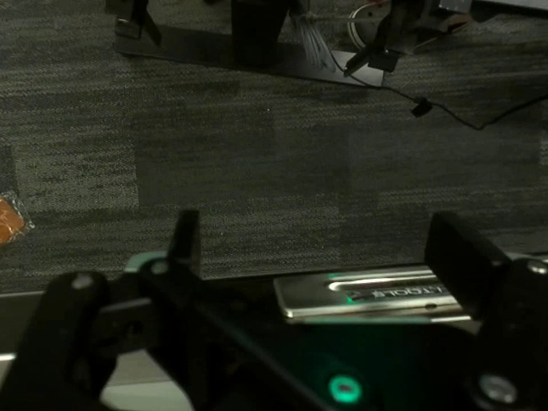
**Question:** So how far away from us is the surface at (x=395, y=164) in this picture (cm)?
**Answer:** 118

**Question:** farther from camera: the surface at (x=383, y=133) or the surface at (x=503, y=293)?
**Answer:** surface at (x=383, y=133)

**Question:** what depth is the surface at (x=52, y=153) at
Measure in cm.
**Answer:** 111

